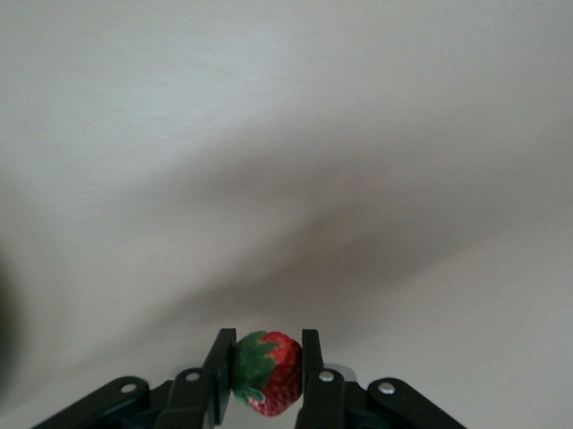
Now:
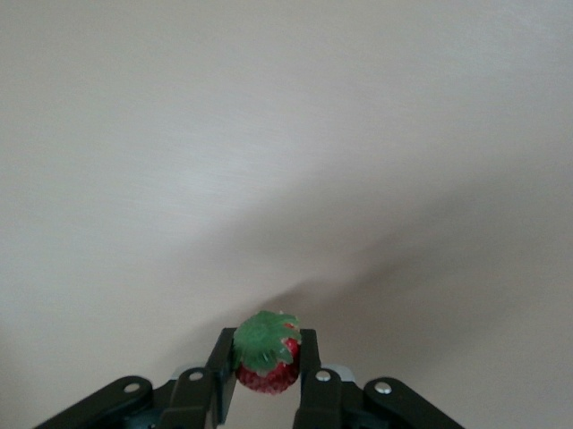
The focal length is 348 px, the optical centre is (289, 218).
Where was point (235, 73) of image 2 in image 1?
out of view
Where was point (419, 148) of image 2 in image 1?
[509, 23]
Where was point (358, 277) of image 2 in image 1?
[429, 159]
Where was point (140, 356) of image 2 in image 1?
[195, 232]
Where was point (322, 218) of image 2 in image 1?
[401, 93]
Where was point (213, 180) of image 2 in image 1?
[289, 36]
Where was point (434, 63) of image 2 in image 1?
out of view
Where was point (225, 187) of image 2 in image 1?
[301, 46]
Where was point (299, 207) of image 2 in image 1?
[379, 78]
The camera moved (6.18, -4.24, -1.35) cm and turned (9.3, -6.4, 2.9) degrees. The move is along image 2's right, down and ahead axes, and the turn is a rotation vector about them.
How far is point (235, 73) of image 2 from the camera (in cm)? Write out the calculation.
In image 1: out of view, so can't triangulate
Estimated depth ≈ 20.3 cm
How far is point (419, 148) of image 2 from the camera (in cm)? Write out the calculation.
In image 1: (509, 23)
Lens distortion: small
Corrected for the turn = (509, 23) rotated by (-9.3, 6.4, -2.9) degrees = (538, 69)
Shift in x = 538 - 419 = 119 px
Pixels from centre = 538 - 289 = 249 px
Depth = (focal length · move right - pixels from centre · move ahead) / shift = (348 · 6.18 - 249 · (-1.35)) / 119 = (2150.64 - (-336.15)) / 119 = 2486.79 / 119 = 20.9 cm
